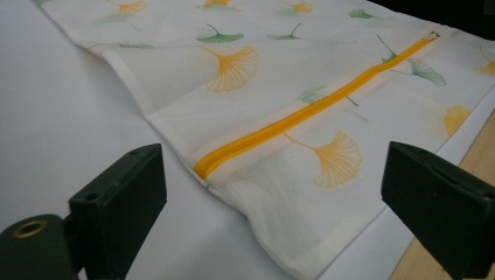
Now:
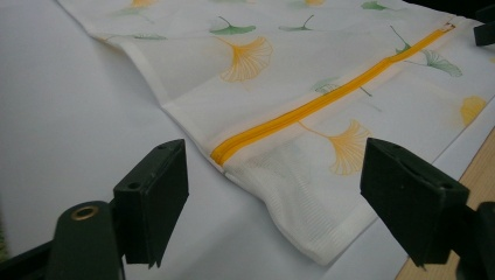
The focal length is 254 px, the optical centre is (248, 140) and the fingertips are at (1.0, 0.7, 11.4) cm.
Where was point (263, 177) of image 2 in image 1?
[246, 191]
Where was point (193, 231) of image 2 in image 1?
[173, 248]
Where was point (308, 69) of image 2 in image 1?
[295, 78]
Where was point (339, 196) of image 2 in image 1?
[323, 210]
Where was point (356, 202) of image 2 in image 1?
[341, 216]
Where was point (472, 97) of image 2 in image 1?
[455, 106]
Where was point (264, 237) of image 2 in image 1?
[246, 253]
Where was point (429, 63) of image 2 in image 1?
[414, 72]
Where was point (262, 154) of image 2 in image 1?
[246, 167]
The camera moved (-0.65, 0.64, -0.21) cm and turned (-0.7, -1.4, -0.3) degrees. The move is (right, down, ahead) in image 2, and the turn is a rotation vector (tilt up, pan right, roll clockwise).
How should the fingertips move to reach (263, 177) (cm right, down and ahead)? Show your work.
Match in image 1: (246, 191)
Lens distortion: small
Corrected for the turn = (246, 191) rotated by (0.7, 1.4, 0.3) degrees = (252, 188)
Disparity in x = 252 - 263 = -11 px
Pixels from centre = 252 - 248 = 4 px
Depth = (focal length * move right - pixels from centre * move ahead) / disparity = (254 * (-0.65) - 4 * (-0.21)) / (-11) = (-165.1 - (-0.84)) / (-11) = -164.26 / (-11) = 14.9 cm
Right of the camera = (x - centre x) * depth / focal length = (263 - 248) * 14.9 / 254 = 0.9 cm
Down from the camera = (y - centre y) * depth / focal length = (177 - 140) * 14.9 / 254 = 2.2 cm
Offset = (right, down, depth) - fingertips = (0.9, 2.2, 14.9) - (1.0, 0.7, 11.4) = (-0.1, 1.5, 3.5) cm
Between the fingers? no
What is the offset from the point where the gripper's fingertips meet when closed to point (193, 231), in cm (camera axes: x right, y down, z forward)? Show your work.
Match in image 1: (173, 248)
Lens distortion: small
Corrected for the turn = (173, 248) rotated by (0.7, 1.4, 0.3) degrees = (180, 243)
Disparity in x = 180 - 193 = -13 px
Pixels from centre = 180 - 248 = -68 px
Depth = (focal length * move right - pixels from centre * move ahead) / disparity = (254 * (-0.65) - (-68) * (-0.21)) / (-13) = (-165.1 - 14.28) / (-13) = -179.38 / (-13) = 13.8 cm
Right of the camera = (x - centre x) * depth / focal length = (193 - 248) * 13.8 / 254 = -3.0 cm
Down from the camera = (y - centre y) * depth / focal length = (231 - 140) * 13.8 / 254 = 4.9 cm
Offset = (right, down, depth) - fingertips = (-3.0, 4.9, 13.8) - (1.0, 0.7, 11.4) = (-4.0, 4.2, 2.4) cm
Between the fingers? no
